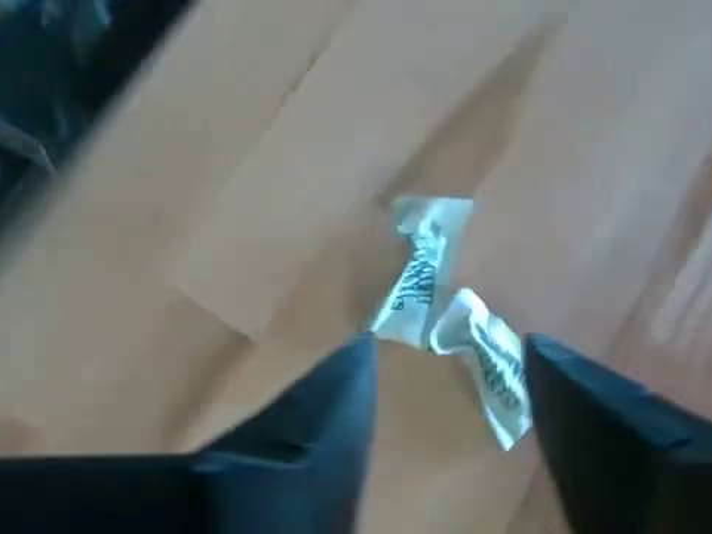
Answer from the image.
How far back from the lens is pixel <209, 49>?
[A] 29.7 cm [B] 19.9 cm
[B] 19.9 cm
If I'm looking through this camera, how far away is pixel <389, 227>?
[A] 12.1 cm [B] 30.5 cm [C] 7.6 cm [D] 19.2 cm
[D] 19.2 cm
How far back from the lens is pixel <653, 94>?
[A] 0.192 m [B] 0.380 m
[A] 0.192 m
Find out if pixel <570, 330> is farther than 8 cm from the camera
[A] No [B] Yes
[B] Yes
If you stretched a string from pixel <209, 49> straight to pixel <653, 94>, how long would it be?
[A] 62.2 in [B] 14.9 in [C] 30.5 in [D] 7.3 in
[D] 7.3 in
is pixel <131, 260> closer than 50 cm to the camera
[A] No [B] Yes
[B] Yes
